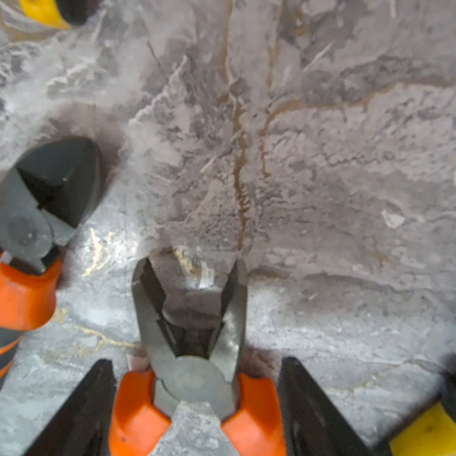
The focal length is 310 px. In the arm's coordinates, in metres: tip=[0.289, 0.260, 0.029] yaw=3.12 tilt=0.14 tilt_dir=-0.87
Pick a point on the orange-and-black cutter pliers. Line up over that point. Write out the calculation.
Orange-and-black cutter pliers: at (49, 190)
Where the gripper would land: (202, 373)
Gap right in the picture ≈ -0.043 m
Gap up in the picture ≈ 0.053 m
Picture right, in the arm's axes = (cos(yaw), sin(yaw)) = (cos(3.12), sin(3.12)) = (-1.000, 0.022)
Picture up, in the arm's axes = (-sin(yaw), cos(yaw)) = (-0.022, -1.000)
Move = gap right × picture right + gap up × picture up = -0.043 × (-1.000, 0.022) + 0.053 × (-0.022, -1.000) = (0.042, -0.054) m
Goal = tip + move = (0.289, 0.260) + (0.042, -0.054) = (0.331, 0.206) m
Distance to move = √(0.042² + (-0.054)²) = 0.068 m
Already lined up (within 0.02 m)? 0.068 ≥ 0.02, so no
